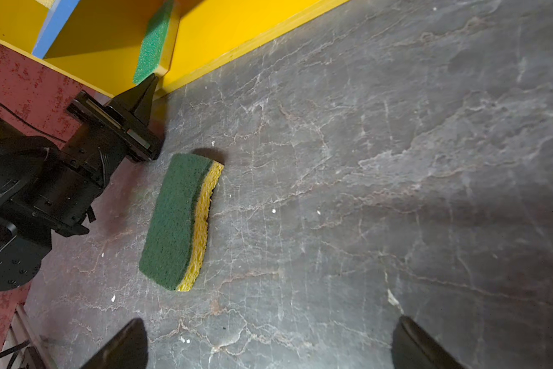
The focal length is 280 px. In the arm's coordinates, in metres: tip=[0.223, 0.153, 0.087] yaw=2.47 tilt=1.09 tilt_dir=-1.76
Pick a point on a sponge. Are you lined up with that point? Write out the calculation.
Sponge: at (171, 260)
Going straight down, the gripper lands at: (364, 332)
Gap right in the image ≈ -0.151 m
Gap up in the image ≈ 0.047 m
Image right, in the arm's axes = (cos(yaw), sin(yaw)) = (cos(2.47), sin(2.47)) = (-0.783, 0.622)
Image up, in the arm's axes = (-sin(yaw), cos(yaw)) = (-0.622, -0.783)
Move = gap right × image right + gap up × image up = -0.151 × (-0.783, 0.622) + 0.047 × (-0.622, -0.783) = (0.089, -0.131) m
Goal = tip + move = (0.223, 0.153) + (0.089, -0.131) = (0.312, 0.022) m
Distance to move = √(0.089² + (-0.131)²) = 0.158 m
Lined up (within 0.02 m)? 0.158 ≥ 0.02, so no
